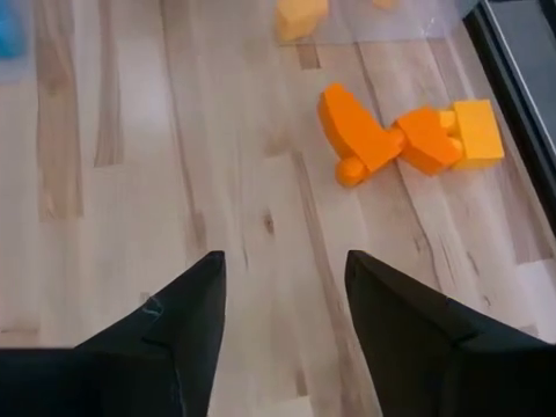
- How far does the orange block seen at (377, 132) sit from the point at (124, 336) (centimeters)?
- 34.2 centimetres
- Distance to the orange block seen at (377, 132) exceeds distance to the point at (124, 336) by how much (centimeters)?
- 30.7 centimetres
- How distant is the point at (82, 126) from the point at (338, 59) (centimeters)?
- 28.5 centimetres
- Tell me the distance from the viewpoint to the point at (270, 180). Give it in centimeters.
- 37.6 centimetres
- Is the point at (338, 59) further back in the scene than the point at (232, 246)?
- Yes
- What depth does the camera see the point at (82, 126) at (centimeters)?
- 37.4 centimetres
